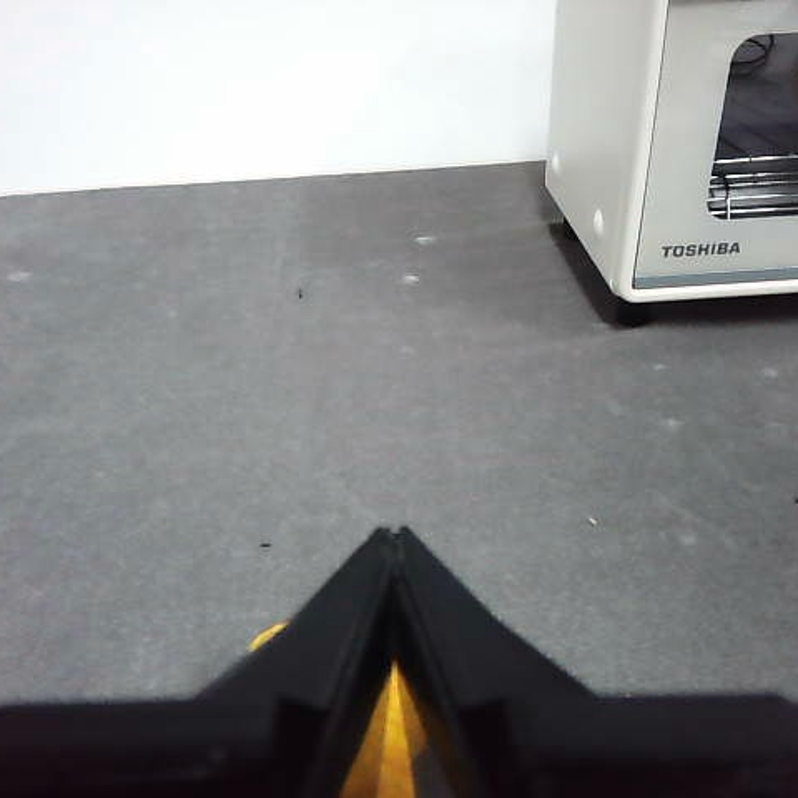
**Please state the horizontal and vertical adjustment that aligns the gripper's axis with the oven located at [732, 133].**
Move the gripper 0.163 metres right and 0.063 metres up.

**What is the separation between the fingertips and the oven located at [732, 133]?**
Distance is 0.331 metres.

